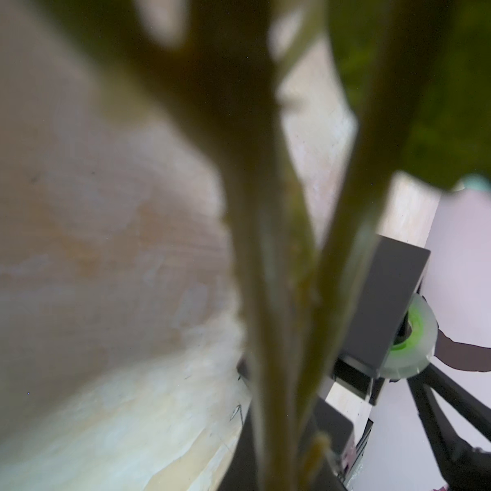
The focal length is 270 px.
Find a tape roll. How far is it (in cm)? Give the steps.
Location: (408, 356)
Opposite edges: (399, 379), (430, 308)
Size in pixels = √((430 - 399)² + (379 - 308)²) = 77 px
Real size ≈ 3.9 cm
Distance = focal length · real size / size in pixels = 270 · 3.9 / 77 = 13.7 cm
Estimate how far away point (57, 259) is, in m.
0.063
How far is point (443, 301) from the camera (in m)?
0.619
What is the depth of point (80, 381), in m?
0.075
